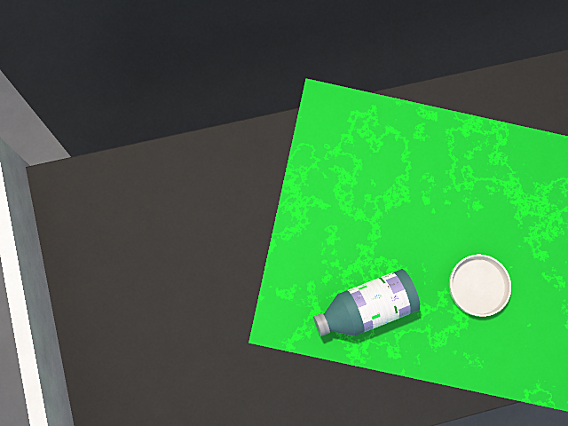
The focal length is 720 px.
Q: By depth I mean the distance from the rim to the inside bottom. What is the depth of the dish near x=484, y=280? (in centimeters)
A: 1.5 centimeters
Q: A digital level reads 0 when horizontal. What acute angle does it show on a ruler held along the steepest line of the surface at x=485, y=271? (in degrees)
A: 0°
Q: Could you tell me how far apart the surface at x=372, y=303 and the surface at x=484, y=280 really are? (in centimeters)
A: 19.4 centimeters
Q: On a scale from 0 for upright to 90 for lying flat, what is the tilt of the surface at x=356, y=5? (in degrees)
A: 0°
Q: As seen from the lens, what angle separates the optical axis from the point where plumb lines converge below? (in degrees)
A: 12°
